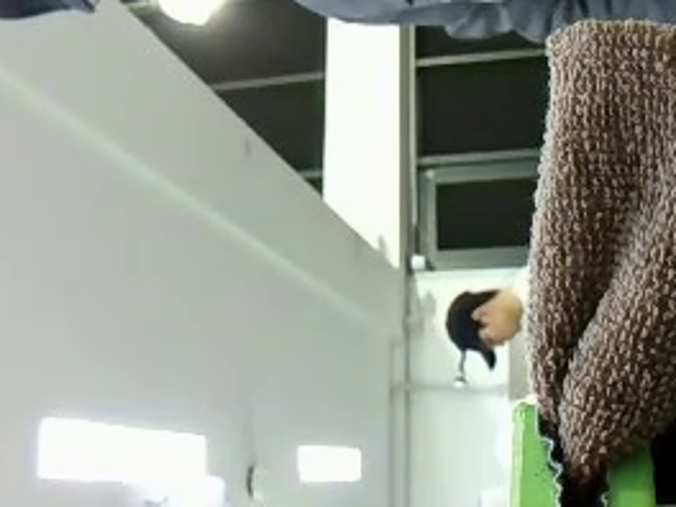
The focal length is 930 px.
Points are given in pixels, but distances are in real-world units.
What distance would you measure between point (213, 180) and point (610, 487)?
3708 millimetres

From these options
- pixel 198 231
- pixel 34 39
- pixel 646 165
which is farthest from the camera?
pixel 198 231

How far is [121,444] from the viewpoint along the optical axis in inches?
114.70

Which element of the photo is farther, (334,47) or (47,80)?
(334,47)

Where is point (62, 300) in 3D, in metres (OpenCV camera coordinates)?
(-0.814, 0.146, 2.686)

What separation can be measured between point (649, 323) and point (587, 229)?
0.016 meters

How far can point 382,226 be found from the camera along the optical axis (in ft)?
20.192

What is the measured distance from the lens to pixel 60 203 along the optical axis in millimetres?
2713

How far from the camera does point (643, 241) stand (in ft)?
0.377

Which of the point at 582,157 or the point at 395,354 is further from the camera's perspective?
the point at 395,354

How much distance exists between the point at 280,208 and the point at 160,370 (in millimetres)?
1410

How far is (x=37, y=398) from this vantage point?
2.531m

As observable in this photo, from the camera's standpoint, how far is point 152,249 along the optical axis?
10.579 ft

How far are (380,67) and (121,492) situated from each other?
4.293 metres

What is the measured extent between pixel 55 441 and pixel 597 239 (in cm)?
265.9

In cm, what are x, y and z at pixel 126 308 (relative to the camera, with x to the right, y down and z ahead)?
(-69.8, 18.6, 303.6)

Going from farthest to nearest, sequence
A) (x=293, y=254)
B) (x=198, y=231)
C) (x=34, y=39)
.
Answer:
(x=293, y=254)
(x=198, y=231)
(x=34, y=39)

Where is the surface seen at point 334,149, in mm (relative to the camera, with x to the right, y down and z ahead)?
(-30, -710, 6395)

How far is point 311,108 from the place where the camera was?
637.4 cm

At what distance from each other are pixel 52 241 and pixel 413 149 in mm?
4286

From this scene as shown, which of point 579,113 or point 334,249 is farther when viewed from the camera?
point 334,249

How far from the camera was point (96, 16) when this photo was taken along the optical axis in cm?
293.5

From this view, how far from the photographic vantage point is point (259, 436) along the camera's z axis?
3.947 metres
